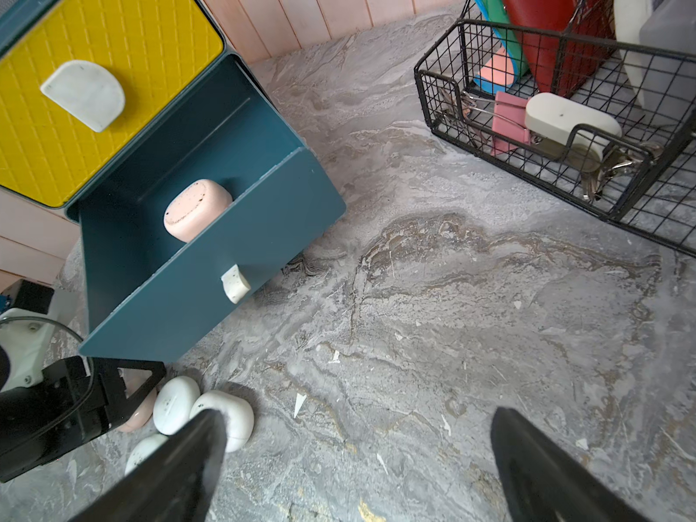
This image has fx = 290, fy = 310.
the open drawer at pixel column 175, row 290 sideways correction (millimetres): 120 left
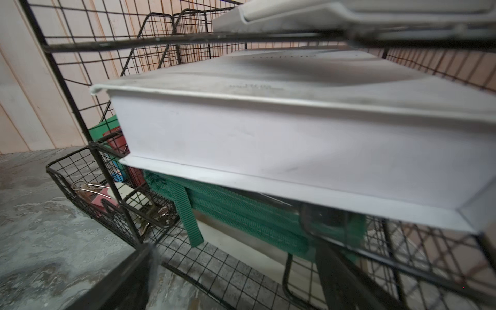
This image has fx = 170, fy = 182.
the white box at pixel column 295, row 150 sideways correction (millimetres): 25 right
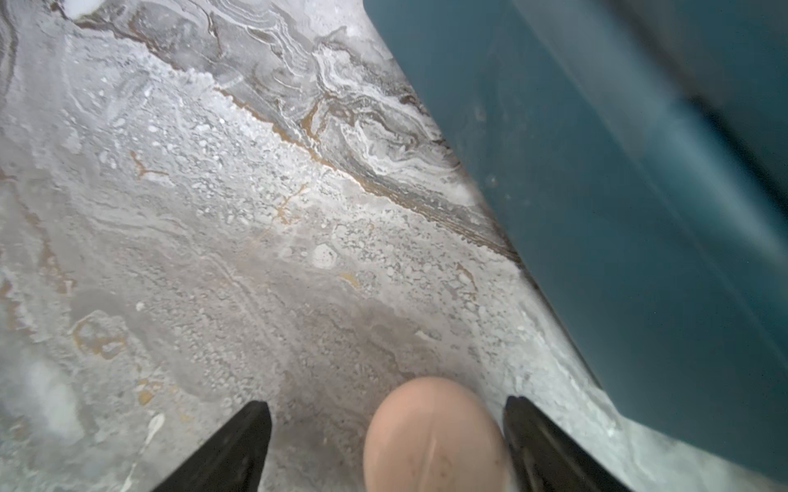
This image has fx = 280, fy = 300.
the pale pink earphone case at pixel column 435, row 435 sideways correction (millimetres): 15 right
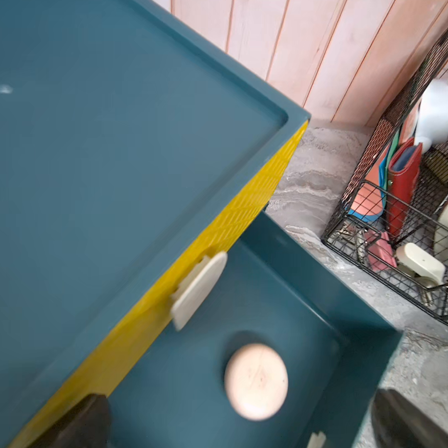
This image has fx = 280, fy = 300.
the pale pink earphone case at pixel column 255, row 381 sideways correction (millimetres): 10 right
